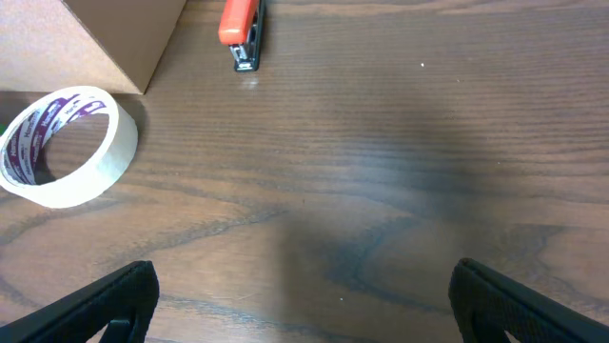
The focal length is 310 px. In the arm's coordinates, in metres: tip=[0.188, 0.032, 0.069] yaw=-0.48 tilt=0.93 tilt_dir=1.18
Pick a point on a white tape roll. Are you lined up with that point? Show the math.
White tape roll: at (62, 144)
Where the gripper would land, going straight down: (321, 307)
Error right in the picture ≈ -0.201 m
Error up in the picture ≈ 0.118 m
Picture right, in the arm's axes = (cos(yaw), sin(yaw)) = (cos(-0.48), sin(-0.48)) = (0.887, -0.462)
Picture up, in the arm's axes = (-sin(yaw), cos(yaw)) = (0.462, 0.887)
Move = error right · picture right + error up · picture up = -0.201 · (0.887, -0.462) + 0.118 · (0.462, 0.887) = (-0.124, 0.198) m
Target = tip + move = (0.188, 0.032) + (-0.124, 0.198) = (0.064, 0.230) m
Length of the move = √((-0.124)² + 0.198²) = 0.234 m
Lined up (within 0.02 m)? 0.234 ≥ 0.02, so no
